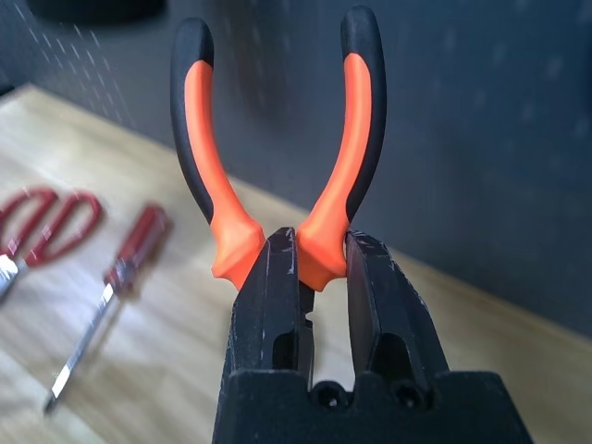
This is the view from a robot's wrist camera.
Let me know the depth of point (352, 173). In m, please. Just the number. -> 0.122
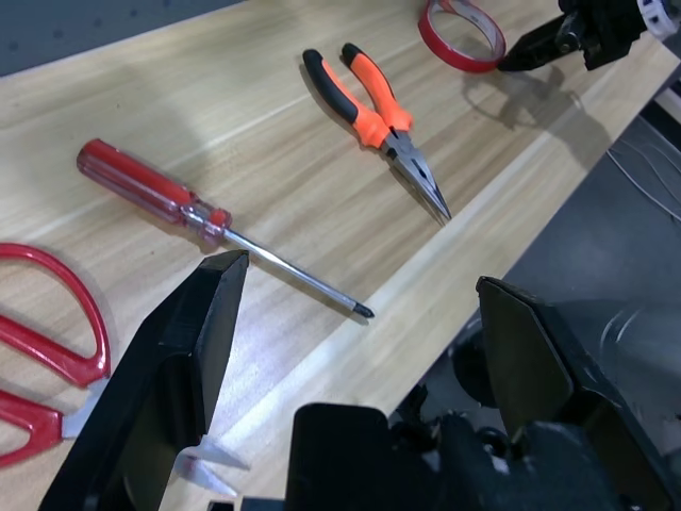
Let me know the depth of point (417, 104). In m, please. Just the number. -> 0.330
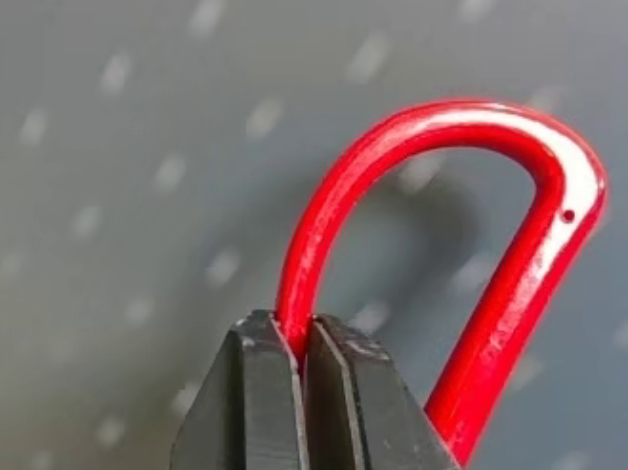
Let me know the depth of point (342, 390). In m, please. Just the number. -> 0.097
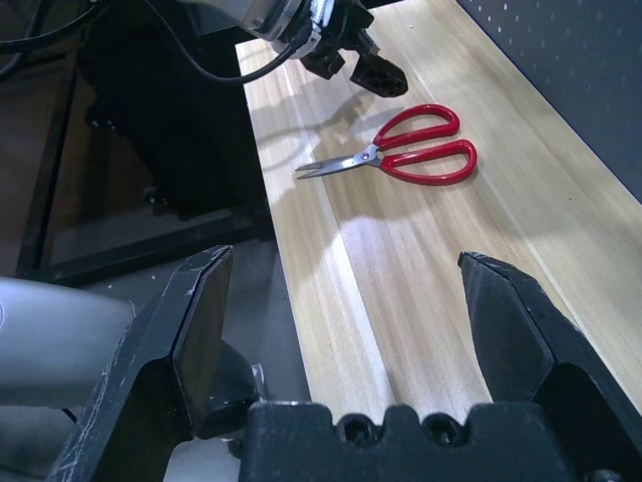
Let me know the depth of point (181, 380). In m, please. Just the number. -> 0.081
